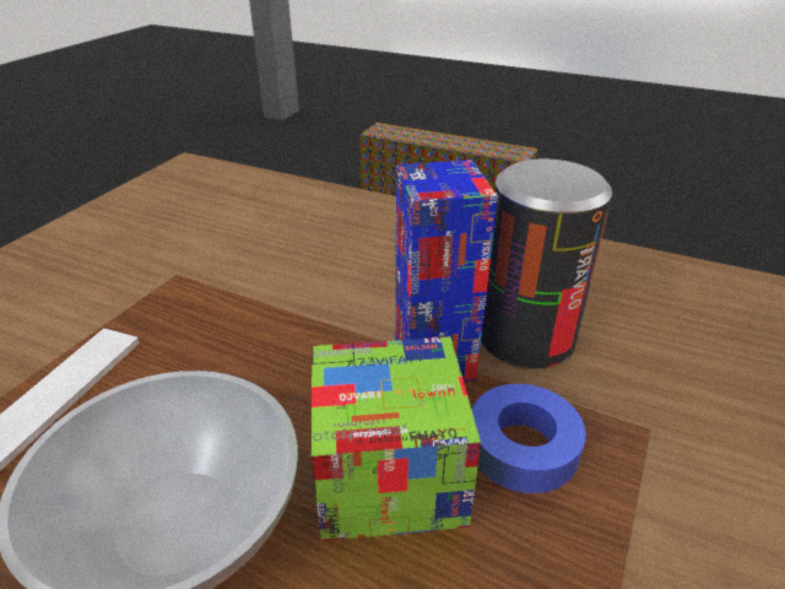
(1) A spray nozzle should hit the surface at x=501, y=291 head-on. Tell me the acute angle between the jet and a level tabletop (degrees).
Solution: 0
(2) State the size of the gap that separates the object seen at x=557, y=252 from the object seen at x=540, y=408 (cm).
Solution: 3.2
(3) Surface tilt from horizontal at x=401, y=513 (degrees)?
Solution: 90
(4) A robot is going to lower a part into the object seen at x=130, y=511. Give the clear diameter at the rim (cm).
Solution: 11.8
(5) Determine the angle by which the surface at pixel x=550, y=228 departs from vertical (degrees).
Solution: 0
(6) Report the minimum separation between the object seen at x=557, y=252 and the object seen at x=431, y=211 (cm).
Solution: 1.3
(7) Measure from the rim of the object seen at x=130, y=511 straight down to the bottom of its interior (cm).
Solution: 4.1
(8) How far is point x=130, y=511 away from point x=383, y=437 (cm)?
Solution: 14.0
